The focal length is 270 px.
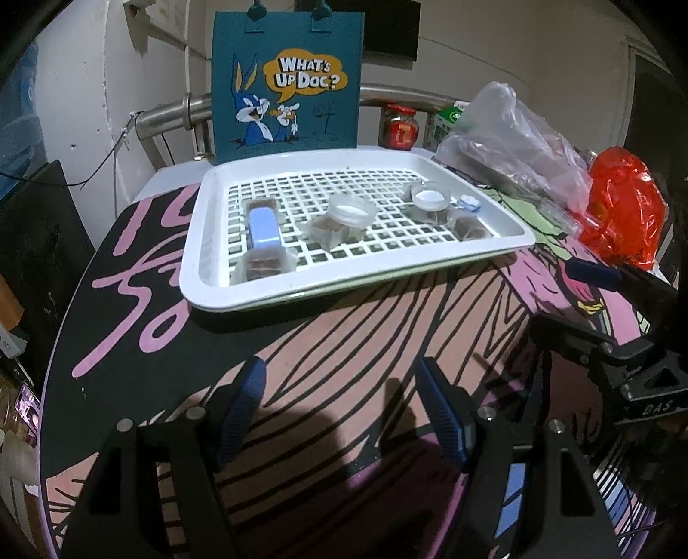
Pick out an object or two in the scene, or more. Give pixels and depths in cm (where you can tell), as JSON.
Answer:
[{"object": "small blue flower clip", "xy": [468, 202], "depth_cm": 24.6}, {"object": "clear plastic bag", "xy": [512, 142]}, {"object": "clear round lid", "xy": [351, 211]}, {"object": "pale blue clip", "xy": [263, 226], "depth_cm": 18.0}, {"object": "red-labelled jar", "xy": [399, 127], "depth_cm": 47.1}, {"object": "red plastic bag", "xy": [624, 211]}]

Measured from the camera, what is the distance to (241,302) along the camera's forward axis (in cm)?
13.2

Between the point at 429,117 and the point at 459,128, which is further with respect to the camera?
the point at 429,117

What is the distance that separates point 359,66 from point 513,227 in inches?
14.66

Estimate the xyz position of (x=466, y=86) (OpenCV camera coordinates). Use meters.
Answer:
(0.948, -1.541, 1.376)

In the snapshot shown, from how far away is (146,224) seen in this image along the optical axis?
0.820ft

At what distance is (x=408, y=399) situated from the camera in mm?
135

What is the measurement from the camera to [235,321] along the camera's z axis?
6.52 inches

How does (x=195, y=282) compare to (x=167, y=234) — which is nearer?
(x=195, y=282)

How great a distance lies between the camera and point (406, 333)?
0.551 ft

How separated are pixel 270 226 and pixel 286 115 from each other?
1.054 ft

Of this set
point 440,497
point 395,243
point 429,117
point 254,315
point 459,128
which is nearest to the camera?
point 440,497

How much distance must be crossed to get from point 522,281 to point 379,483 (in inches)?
8.69

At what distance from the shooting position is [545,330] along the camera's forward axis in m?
0.10

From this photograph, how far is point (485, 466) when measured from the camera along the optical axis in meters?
0.05

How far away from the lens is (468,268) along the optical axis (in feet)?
0.73

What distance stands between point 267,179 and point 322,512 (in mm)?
341

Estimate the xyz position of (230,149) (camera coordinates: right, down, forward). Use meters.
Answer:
(-0.188, -0.239, 0.375)
